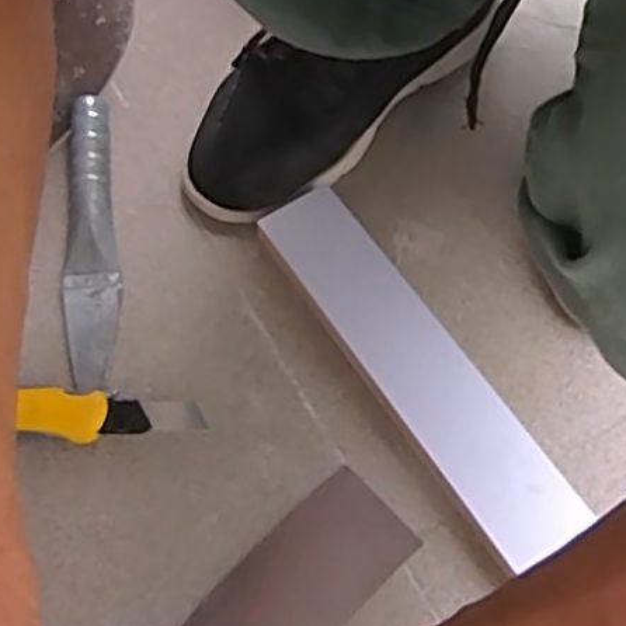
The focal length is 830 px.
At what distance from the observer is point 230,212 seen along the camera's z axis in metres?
0.524

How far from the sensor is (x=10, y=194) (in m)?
0.333

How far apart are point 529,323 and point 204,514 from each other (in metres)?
0.224

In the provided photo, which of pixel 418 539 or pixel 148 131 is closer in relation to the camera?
pixel 418 539

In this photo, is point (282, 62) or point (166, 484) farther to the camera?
point (282, 62)

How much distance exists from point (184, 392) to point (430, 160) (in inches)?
8.76

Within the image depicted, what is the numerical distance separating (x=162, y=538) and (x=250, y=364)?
112 millimetres

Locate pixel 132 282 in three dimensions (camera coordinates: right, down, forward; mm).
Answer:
(-113, -19, 512)

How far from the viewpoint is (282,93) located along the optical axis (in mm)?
519

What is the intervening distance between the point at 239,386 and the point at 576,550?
0.238m

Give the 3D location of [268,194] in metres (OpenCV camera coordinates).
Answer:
(-0.028, -0.073, 0.513)

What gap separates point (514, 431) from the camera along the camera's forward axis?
46.8cm

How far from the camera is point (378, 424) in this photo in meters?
0.484

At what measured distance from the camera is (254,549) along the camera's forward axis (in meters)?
0.448

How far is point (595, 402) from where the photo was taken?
494 millimetres

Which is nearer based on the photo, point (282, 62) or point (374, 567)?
point (374, 567)

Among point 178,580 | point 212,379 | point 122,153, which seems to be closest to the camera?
point 178,580

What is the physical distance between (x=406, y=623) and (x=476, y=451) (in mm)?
98

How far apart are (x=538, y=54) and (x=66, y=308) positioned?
374 mm

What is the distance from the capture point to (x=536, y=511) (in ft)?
1.454

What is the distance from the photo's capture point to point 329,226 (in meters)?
0.523

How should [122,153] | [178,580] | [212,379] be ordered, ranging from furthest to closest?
1. [122,153]
2. [212,379]
3. [178,580]

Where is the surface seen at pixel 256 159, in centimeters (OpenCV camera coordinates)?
(-3.6, -9.5, 51.4)
